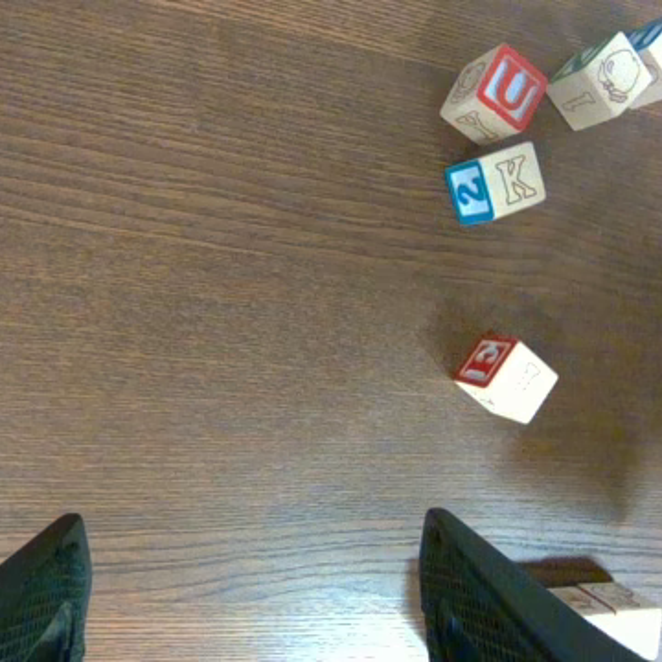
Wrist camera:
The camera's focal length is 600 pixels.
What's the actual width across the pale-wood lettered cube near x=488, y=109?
4.1 cm.
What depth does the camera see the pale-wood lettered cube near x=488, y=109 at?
27.7 cm.
